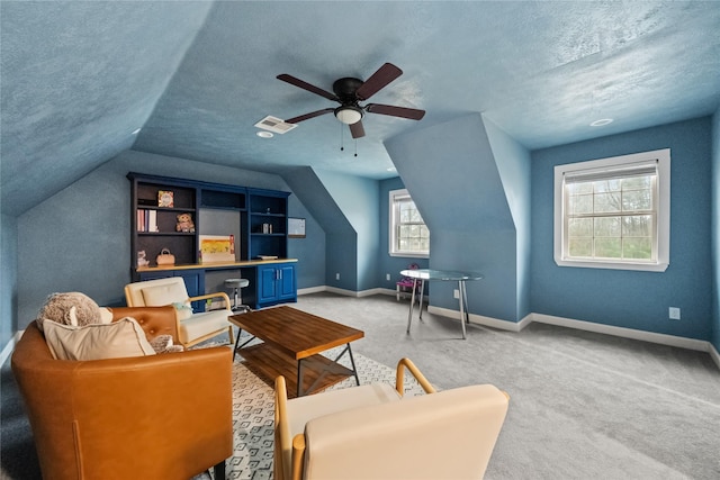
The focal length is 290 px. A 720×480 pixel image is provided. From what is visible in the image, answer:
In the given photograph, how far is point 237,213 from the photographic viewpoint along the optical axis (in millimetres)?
5195

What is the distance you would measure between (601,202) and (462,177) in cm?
182

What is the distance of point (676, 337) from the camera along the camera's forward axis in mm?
3189

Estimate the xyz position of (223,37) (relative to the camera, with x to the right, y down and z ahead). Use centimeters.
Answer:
(-86, -127, 182)

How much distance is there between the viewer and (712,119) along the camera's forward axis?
2.94 m

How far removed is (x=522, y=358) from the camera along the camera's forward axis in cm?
293

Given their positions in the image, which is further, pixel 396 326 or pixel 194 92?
pixel 396 326

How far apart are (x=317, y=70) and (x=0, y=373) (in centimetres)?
363

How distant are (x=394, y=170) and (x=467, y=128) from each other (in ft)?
7.63

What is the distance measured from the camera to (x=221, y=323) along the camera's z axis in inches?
114

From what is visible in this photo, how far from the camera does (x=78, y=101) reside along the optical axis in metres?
1.67

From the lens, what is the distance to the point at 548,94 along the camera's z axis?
2578 millimetres

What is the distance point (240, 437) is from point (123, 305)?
3.51m

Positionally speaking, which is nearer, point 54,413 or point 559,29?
point 54,413

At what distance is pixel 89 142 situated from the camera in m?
2.51

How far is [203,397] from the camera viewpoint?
128cm

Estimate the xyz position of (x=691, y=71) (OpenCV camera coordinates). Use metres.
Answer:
(2.51, -1.28, 2.20)

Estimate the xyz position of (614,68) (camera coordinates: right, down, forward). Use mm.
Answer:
(1906, -1288, 2172)

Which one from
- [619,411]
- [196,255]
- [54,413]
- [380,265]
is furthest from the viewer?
[380,265]

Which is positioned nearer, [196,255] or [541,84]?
[541,84]

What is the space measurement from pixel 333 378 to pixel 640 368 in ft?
9.33

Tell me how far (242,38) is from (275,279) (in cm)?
385

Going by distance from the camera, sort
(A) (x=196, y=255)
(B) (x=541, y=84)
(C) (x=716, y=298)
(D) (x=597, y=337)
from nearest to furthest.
(B) (x=541, y=84)
(C) (x=716, y=298)
(D) (x=597, y=337)
(A) (x=196, y=255)
